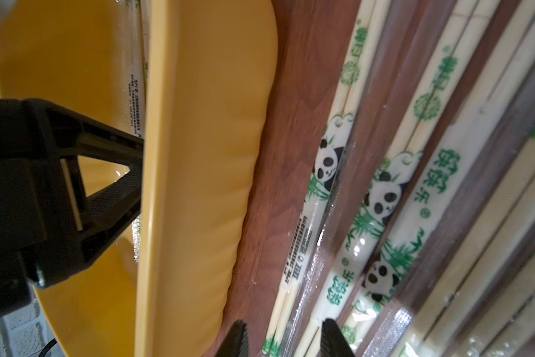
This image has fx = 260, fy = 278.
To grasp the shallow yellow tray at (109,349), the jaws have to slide left.
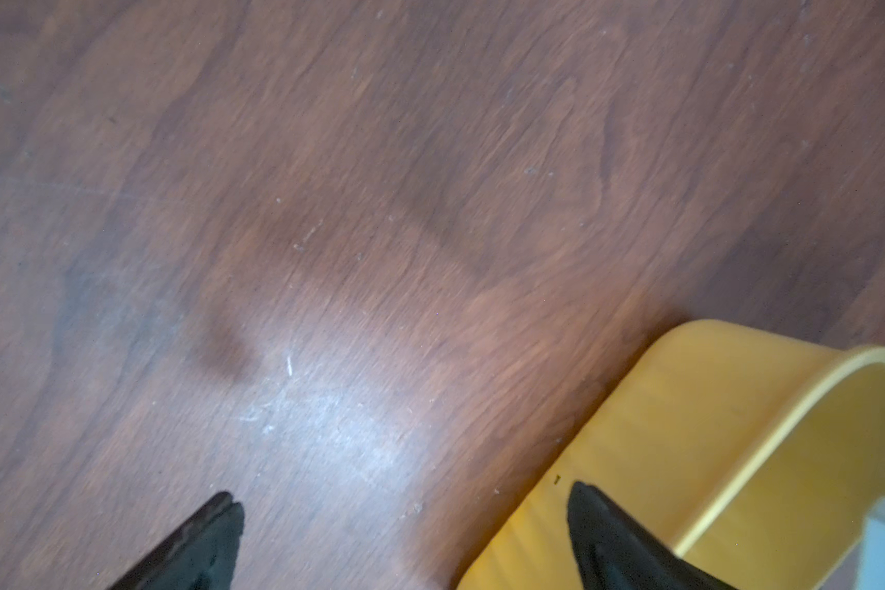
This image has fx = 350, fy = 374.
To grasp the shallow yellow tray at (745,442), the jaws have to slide right.
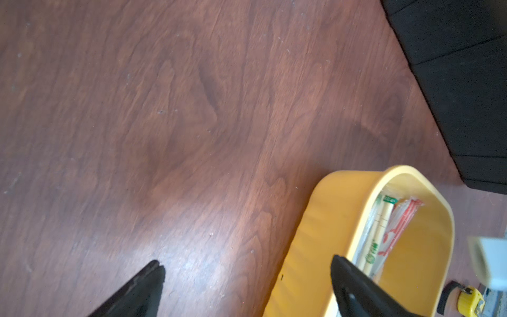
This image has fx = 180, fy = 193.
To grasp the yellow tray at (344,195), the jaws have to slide right.
